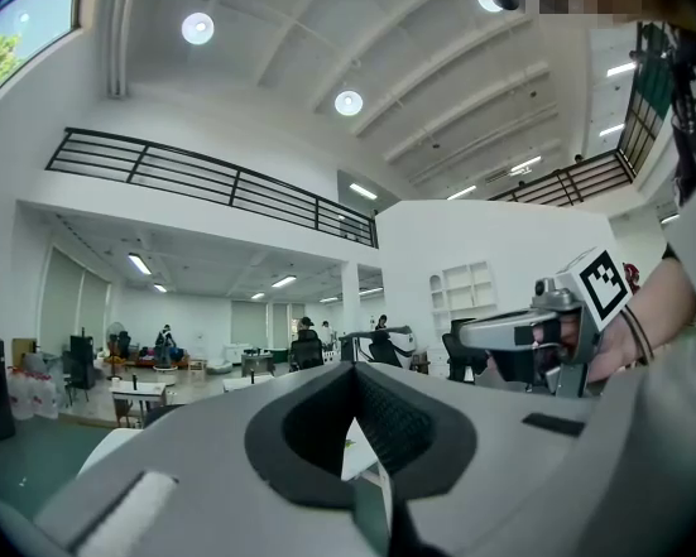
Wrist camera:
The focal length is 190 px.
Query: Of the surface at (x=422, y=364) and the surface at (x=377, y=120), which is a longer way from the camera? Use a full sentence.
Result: Of the surface at (x=422, y=364) and the surface at (x=377, y=120), the camera is farther from the surface at (x=377, y=120).
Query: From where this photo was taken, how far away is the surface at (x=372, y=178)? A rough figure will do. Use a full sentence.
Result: The range from the camera to the surface at (x=372, y=178) is 17 feet.
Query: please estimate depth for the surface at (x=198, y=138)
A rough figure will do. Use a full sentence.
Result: The z-distance from the camera to the surface at (x=198, y=138) is 8 feet.
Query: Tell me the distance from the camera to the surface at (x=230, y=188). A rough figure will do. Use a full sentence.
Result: Looking through the camera, the surface at (x=230, y=188) is about 8 feet away.
